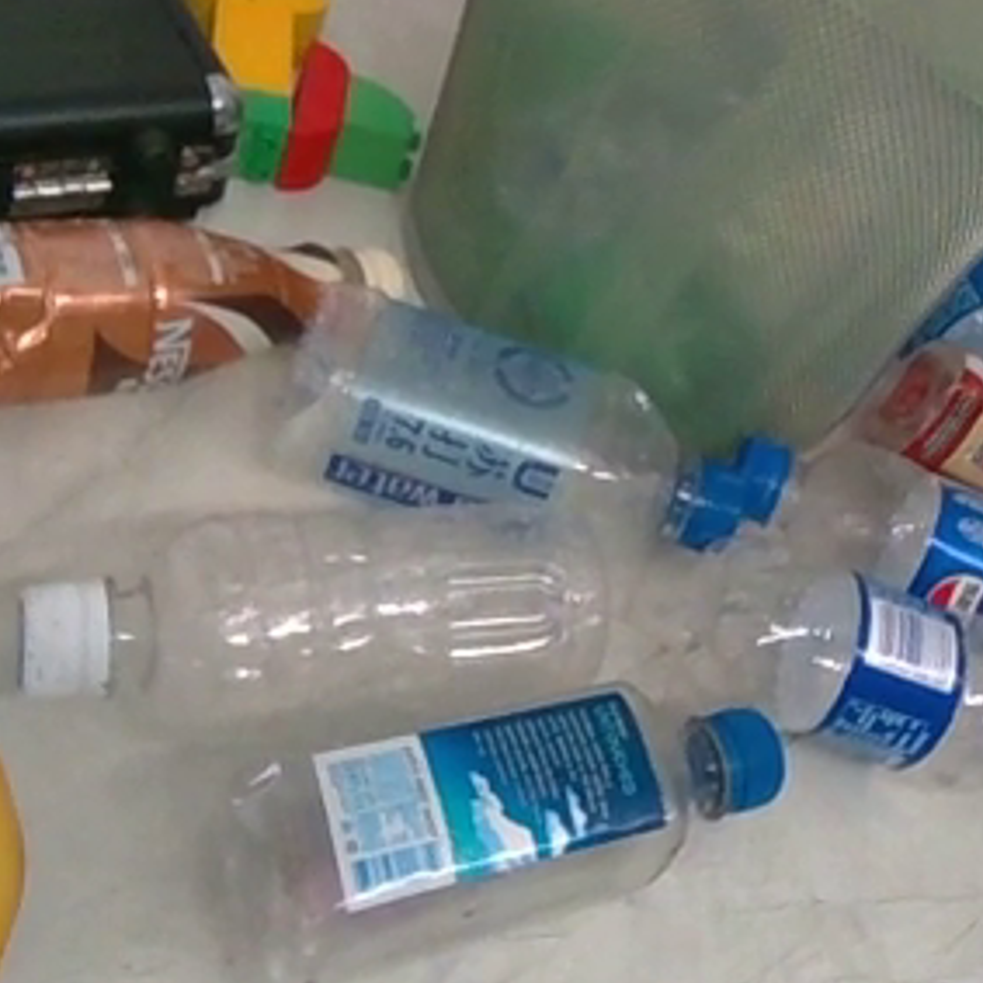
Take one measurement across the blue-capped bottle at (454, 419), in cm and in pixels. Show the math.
True size ≈ 14.5 cm
Edge pixels: (295, 369), (702, 499)
Size in pixels = sqrt((702 - 295)^2 + (499 - 369)^2) = 427 px
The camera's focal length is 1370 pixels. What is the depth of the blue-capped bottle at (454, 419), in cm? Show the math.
Depth = focal length * true size / size in pixels = 1370 * 14.5 / 427 = 46.5 cm
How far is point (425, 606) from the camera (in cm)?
38.2
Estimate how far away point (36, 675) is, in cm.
34.8
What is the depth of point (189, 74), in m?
0.482
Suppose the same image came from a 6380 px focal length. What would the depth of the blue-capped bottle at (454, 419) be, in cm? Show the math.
Depth = focal length * true size / size in pixels = 6380 * 14.5 / 427 = 216.7 cm
